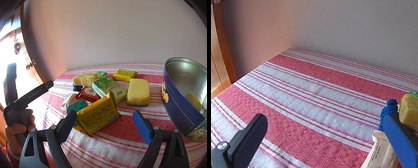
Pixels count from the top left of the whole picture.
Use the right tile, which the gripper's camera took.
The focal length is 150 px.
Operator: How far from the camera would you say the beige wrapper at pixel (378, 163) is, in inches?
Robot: 5 in.
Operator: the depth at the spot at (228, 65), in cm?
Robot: 52 cm.
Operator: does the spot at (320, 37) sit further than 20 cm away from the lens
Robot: Yes.
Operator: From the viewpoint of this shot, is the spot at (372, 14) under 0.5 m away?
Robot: Yes.
